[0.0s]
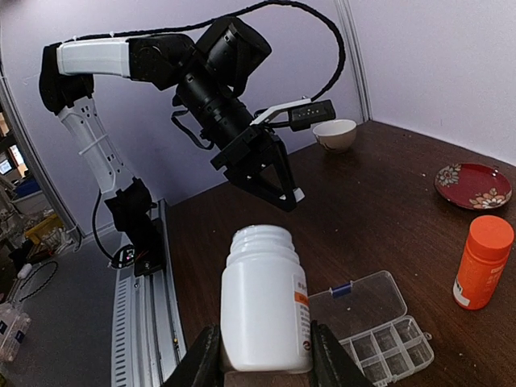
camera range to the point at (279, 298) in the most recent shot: 8.4 cm
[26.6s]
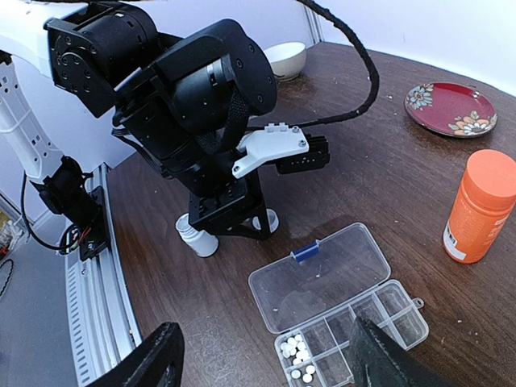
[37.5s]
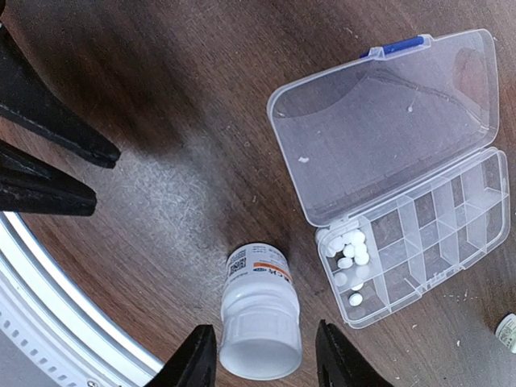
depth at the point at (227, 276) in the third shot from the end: 9.4 cm
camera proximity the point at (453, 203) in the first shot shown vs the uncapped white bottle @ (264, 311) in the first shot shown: the uncapped white bottle @ (264, 311) in the first shot shown
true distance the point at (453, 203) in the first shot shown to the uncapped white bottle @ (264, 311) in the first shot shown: 45.3 cm
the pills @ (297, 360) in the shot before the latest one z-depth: 21.2 cm
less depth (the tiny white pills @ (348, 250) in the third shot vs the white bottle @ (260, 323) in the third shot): the white bottle
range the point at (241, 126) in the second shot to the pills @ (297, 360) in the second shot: 20.3 cm
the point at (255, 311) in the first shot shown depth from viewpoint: 8.0 cm
